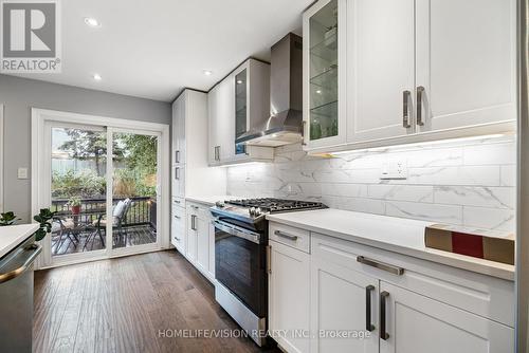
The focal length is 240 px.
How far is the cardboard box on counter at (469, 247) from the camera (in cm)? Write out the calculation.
Edge pixels: (424, 234), (514, 251)
Actual size: about 30.9 cm
Apparent size = sqrt((514 - 424)^2 + (251 - 234)^2) = 92 px
Depth = focal length * actual size / apparent size = 240 * 30.9 / 92 = 80.6 cm
